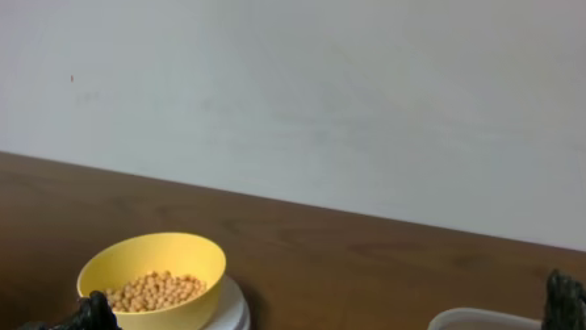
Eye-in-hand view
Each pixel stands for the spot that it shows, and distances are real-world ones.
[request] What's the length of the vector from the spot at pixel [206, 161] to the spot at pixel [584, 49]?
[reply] ~56.9 centimetres.
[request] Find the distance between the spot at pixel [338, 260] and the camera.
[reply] ~53.3 centimetres.
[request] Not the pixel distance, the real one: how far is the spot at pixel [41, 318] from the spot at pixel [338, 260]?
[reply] ~32.4 centimetres.
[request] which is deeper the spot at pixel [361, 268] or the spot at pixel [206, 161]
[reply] The spot at pixel [206, 161].
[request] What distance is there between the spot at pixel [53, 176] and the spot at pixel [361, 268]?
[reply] ~59.1 centimetres.
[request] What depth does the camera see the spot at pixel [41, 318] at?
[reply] ~42.8 centimetres.
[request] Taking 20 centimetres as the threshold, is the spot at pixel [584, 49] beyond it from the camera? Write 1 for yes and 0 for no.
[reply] 1
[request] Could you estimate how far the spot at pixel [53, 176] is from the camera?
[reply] ~78.9 centimetres.
